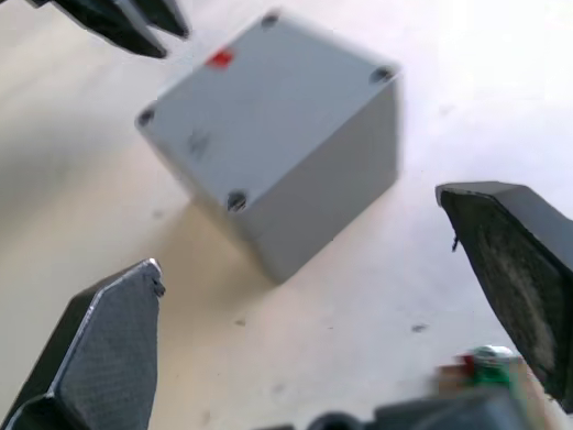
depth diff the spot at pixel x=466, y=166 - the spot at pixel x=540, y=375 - 11.5 cm
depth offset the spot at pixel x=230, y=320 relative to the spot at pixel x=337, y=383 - 2.3 cm
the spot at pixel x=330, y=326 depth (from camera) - 16.7 cm
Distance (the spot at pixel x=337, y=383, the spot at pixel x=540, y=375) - 9.0 cm
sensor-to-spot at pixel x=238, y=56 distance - 17.6 cm
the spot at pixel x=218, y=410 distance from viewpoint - 15.9 cm
